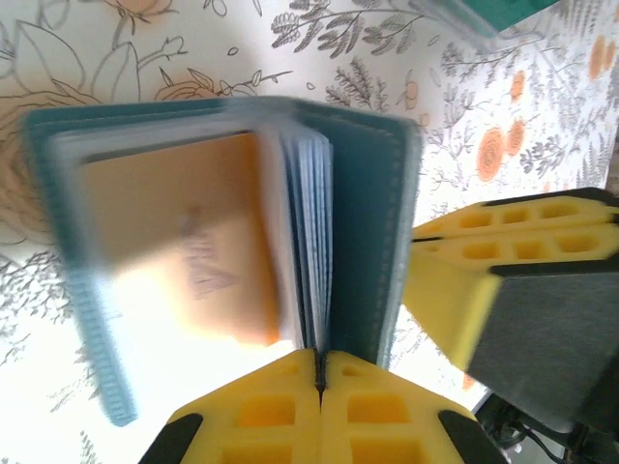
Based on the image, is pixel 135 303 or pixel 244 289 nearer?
pixel 135 303

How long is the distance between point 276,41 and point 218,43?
0.078 ft

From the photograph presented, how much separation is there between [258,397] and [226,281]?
0.067 metres

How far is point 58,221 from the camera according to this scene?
0.103m

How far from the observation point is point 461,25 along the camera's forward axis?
0.210m

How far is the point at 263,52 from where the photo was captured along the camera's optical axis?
0.444 ft

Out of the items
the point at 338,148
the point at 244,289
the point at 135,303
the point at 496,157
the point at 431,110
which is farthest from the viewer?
the point at 496,157

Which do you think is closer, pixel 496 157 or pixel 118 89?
pixel 118 89

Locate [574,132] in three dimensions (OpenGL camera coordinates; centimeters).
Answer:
(26.5, 10.1, -37.7)

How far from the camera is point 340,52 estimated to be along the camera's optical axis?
6.24 inches

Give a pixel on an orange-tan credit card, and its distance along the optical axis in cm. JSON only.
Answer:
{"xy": [184, 251], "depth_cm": 11.9}

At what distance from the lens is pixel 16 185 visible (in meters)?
0.098

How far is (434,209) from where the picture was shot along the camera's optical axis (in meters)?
0.236

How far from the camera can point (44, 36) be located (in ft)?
0.311

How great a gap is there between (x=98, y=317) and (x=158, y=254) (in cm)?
2.4

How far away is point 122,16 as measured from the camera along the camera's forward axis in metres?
0.105

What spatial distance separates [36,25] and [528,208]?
0.488 ft

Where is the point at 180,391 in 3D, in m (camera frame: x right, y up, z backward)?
(-0.049, -0.059, -0.140)
